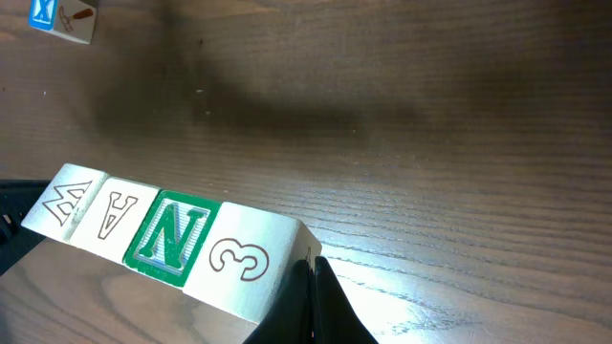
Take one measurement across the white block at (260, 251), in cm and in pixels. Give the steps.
Actual size ~ 3.0 cm
Edges: (232, 313), (277, 214)
Size in pixels = sqrt((277 - 232)**2 + (313 - 214)**2) = 109 px
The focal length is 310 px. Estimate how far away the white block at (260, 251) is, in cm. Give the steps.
Depth = focal length * actual size / size in pixels = 310 * 3.0 / 109 = 8.5 cm
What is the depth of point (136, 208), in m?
0.11
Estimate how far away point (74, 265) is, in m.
0.28
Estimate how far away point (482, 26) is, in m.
0.16
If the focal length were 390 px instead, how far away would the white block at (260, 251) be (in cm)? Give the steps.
Depth = focal length * actual size / size in pixels = 390 * 3.0 / 109 = 10.7 cm
